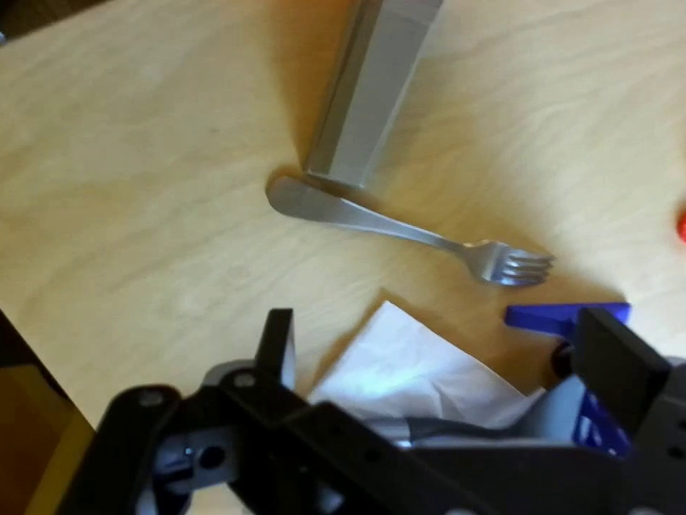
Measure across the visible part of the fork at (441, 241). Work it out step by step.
Physical size ≈ 20.8 cm
Edge pixels: (270, 184), (547, 277)
Size in pixels = √((547 − 270)² + (277 − 184)²) = 292 px
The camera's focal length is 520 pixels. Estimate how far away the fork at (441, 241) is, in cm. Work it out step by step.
Distance = focal length × physical size ÷ size in pixels = 520 × 20.8 ÷ 292 = 37.0 cm
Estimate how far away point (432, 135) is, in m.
0.336
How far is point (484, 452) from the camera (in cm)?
9.6
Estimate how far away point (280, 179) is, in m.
0.330
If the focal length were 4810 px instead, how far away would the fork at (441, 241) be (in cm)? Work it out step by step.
Distance = focal length × physical size ÷ size in pixels = 4810 × 20.8 ÷ 292 = 342.6 cm
